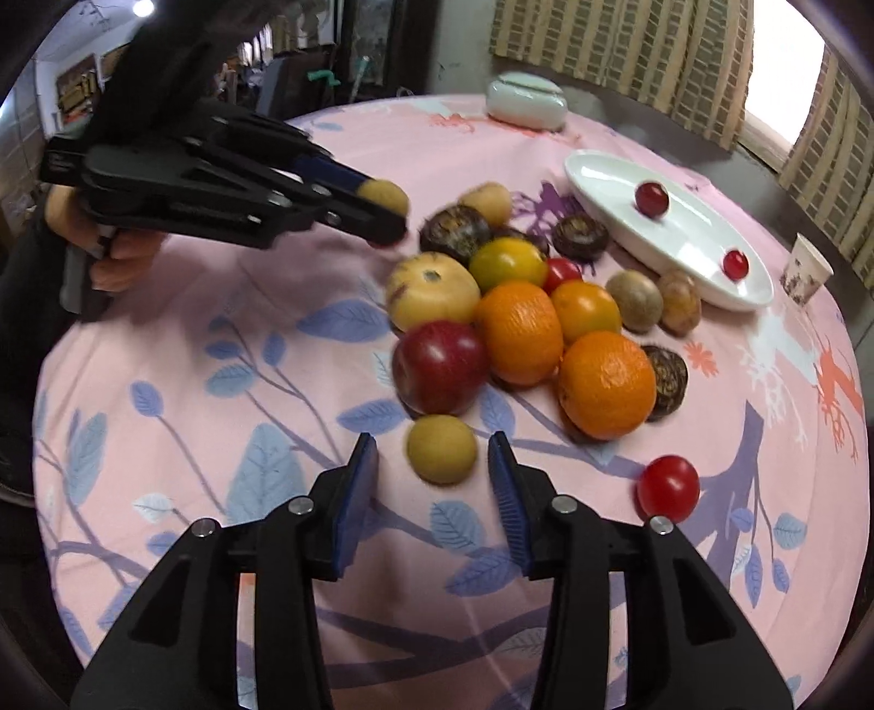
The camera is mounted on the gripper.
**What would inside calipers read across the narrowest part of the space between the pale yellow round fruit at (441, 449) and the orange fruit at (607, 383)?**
1.6 inches

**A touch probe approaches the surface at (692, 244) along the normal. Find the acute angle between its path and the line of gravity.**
4 deg

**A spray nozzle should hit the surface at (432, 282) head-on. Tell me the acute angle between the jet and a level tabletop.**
84 deg

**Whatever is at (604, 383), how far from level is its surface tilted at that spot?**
35 deg

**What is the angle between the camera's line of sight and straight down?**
37 deg

